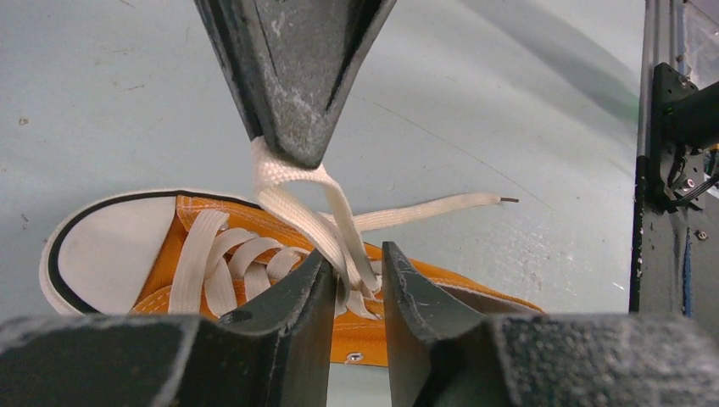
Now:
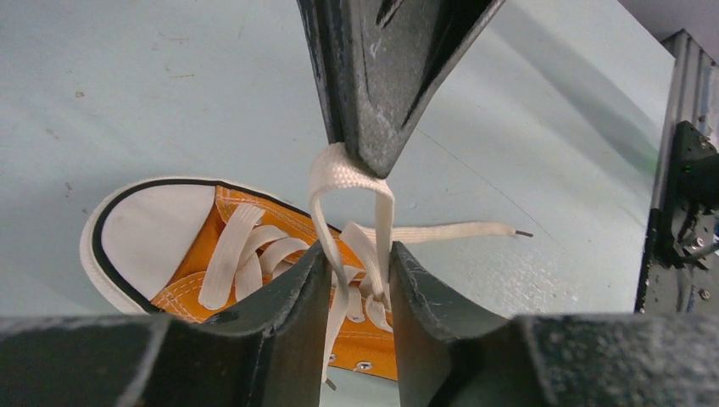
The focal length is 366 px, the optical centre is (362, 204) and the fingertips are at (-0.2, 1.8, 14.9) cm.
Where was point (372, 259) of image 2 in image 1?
[343, 247]
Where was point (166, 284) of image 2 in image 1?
[134, 303]
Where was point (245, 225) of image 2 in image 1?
[208, 232]
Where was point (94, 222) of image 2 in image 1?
[49, 251]
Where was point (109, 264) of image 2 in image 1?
[70, 291]
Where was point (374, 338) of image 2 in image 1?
[360, 328]
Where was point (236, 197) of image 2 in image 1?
[200, 205]
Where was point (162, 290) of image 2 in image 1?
[130, 310]
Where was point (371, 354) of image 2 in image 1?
[360, 345]
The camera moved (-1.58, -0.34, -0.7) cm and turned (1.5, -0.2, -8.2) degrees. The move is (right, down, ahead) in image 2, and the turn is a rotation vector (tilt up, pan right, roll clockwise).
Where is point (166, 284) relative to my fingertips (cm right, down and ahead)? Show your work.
In image 1: (134, 303)
Lens distortion: small
Corrected for the turn = (134, 303) rotated by (-1.5, 0.2, 8.2) degrees = (122, 279)
Disparity in x = 122 - 166 = -44 px
Pixels from centre = 122 - 362 = -240 px
Depth = (focal length * move right - pixels from centre * move ahead) / disparity = (366 * (-1.58) - (-240) * (-0.7)) / (-44) = (-578.28 - 168) / (-44) = -746.28 / (-44) = 17.0 cm
Right of the camera = (x - centre x) * depth / focal length = (166 - 362) * 17.0 / 366 = -9.1 cm
Down from the camera = (y - centre y) * depth / focal length = (284 - 204) * 17.0 / 366 = 3.7 cm
Offset = (right, down, depth) - fingertips = (-9.1, 3.7, 17.0) - (-0.2, 1.8, 14.9) = (-8.9, 1.9, 2.1) cm
Between the fingers? no
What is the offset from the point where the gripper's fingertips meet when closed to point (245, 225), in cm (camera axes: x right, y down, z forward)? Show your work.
In image 1: (208, 232)
Lens distortion: small
Corrected for the turn = (208, 232) rotated by (-1.5, 0.2, 8.2) degrees = (206, 219)
Disparity in x = 206 - 245 = -39 px
Pixels from centre = 206 - 362 = -156 px
Depth = (focal length * move right - pixels from centre * move ahead) / disparity = (366 * (-1.58) - (-156) * (-0.7)) / (-39) = (-578.28 - 109.2) / (-39) = -687.48 / (-39) = 17.6 cm
Right of the camera = (x - centre x) * depth / focal length = (245 - 362) * 17.6 / 366 = -5.6 cm
Down from the camera = (y - centre y) * depth / focal length = (225 - 204) * 17.6 / 366 = 1.0 cm
Offset = (right, down, depth) - fingertips = (-5.6, 1.0, 17.6) - (-0.2, 1.8, 14.9) = (-5.4, -0.8, 2.7) cm
Between the fingers? no
